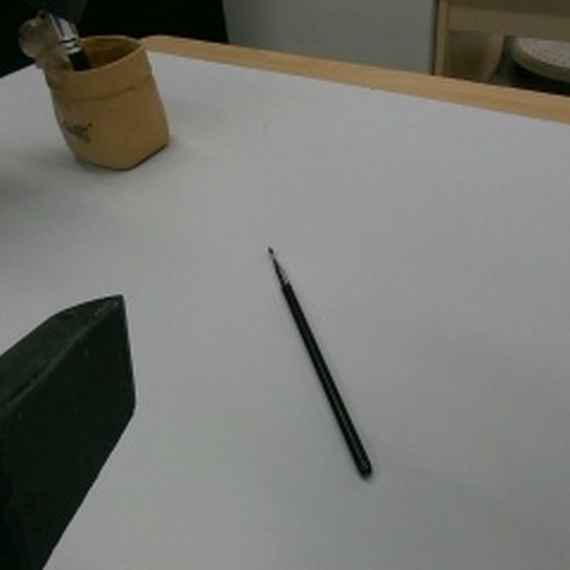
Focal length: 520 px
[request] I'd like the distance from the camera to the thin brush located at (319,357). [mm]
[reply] 242mm
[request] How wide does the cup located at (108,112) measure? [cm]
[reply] 7.5cm
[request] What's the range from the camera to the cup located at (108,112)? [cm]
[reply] 36.7cm
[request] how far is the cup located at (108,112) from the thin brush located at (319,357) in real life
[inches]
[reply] 9.9in
